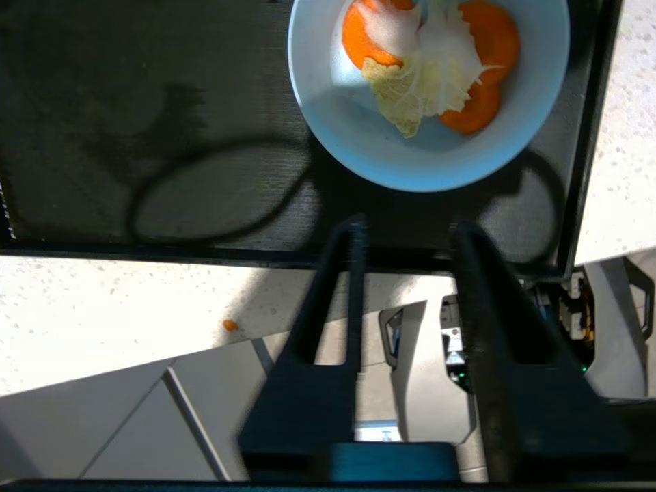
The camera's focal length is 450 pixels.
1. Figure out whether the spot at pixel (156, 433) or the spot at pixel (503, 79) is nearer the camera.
the spot at pixel (503, 79)
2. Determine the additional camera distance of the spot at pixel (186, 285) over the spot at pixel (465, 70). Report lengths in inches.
3.4 inches
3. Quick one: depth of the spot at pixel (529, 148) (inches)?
9.2 inches
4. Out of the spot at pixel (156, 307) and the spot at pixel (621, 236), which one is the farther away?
the spot at pixel (156, 307)
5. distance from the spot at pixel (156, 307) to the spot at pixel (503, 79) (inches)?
10.0 inches
